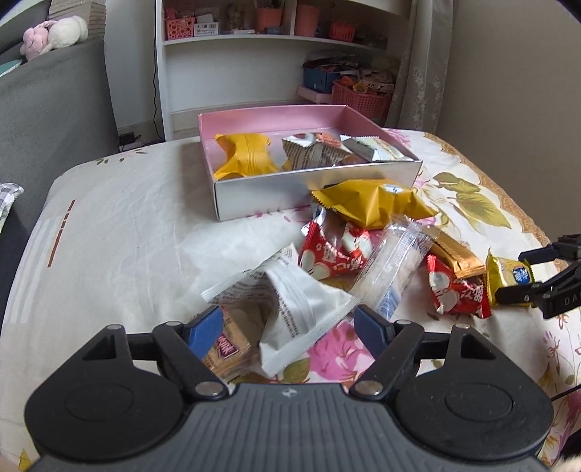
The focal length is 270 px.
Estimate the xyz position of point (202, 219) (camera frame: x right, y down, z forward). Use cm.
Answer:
(-8.6, -2.7, 26.1)

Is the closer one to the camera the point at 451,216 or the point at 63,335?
the point at 63,335

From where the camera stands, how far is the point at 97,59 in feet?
1.889

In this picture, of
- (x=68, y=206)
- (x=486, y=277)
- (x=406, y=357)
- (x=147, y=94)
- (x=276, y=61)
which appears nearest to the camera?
(x=406, y=357)

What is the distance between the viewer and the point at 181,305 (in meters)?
0.195

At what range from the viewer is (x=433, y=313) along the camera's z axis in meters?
0.203

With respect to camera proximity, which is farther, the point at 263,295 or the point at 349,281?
the point at 349,281

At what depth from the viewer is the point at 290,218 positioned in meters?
0.273

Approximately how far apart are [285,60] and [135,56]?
670 mm

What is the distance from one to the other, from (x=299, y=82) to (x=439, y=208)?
3.752ft

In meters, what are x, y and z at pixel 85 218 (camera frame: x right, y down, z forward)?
(-0.234, -0.033, 0.247)

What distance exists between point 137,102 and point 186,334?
1184 mm

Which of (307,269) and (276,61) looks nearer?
(307,269)

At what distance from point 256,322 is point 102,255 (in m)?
0.166

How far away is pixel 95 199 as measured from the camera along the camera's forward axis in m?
0.270

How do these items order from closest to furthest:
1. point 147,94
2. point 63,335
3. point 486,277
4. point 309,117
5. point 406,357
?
1. point 406,357
2. point 63,335
3. point 486,277
4. point 309,117
5. point 147,94

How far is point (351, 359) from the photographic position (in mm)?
178

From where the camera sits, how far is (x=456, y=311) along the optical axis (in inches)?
7.69

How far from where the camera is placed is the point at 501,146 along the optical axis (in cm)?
69.2

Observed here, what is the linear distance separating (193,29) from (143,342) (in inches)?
42.36

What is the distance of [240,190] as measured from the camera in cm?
24.4

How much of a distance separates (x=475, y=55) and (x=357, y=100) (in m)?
0.532

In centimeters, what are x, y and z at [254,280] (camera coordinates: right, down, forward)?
(-2.0, 2.1, 16.4)
